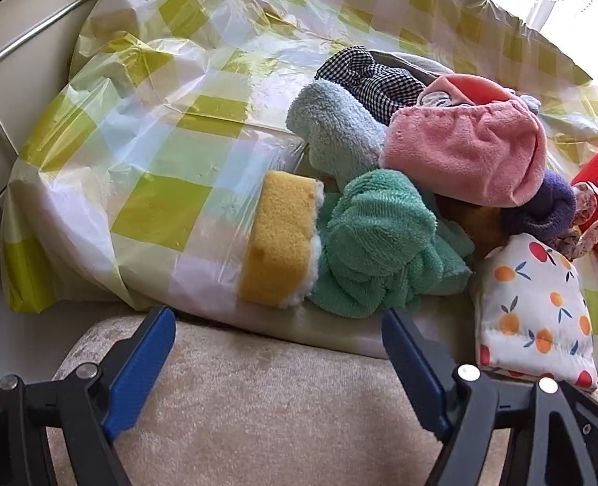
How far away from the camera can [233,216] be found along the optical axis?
0.20m

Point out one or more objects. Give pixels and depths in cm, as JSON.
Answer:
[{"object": "pink cloth", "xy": [469, 152], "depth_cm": 14.7}, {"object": "light blue cloth", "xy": [332, 127], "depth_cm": 16.6}, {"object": "yellow sponge", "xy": [277, 237], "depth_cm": 12.1}, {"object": "yellow-checked plastic cover", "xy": [185, 82], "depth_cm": 25.7}, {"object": "green towel", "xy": [379, 242], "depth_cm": 13.7}, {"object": "beige cushion", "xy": [275, 441], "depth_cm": 9.9}]

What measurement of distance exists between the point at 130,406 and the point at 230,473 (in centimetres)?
4.7

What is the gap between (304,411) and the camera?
112 mm

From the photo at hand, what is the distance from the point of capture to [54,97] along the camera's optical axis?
18.3 centimetres

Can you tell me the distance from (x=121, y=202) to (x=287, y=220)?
0.13 meters

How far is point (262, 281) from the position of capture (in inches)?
5.18

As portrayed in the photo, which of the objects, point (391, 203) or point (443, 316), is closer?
point (391, 203)

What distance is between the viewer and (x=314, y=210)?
5.23 inches

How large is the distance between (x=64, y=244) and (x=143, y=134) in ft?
0.38

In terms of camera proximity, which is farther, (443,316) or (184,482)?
(443,316)

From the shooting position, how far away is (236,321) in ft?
0.54

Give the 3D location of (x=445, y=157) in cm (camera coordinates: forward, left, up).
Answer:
(15.0, -8.1, 4.5)

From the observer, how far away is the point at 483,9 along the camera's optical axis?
38.3cm

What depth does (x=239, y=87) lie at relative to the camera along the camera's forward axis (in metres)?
0.28

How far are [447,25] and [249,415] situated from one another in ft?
2.12

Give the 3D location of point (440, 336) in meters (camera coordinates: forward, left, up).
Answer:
(0.178, -0.093, -0.061)

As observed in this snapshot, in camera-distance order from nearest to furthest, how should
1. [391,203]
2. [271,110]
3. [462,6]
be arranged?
1. [391,203]
2. [271,110]
3. [462,6]
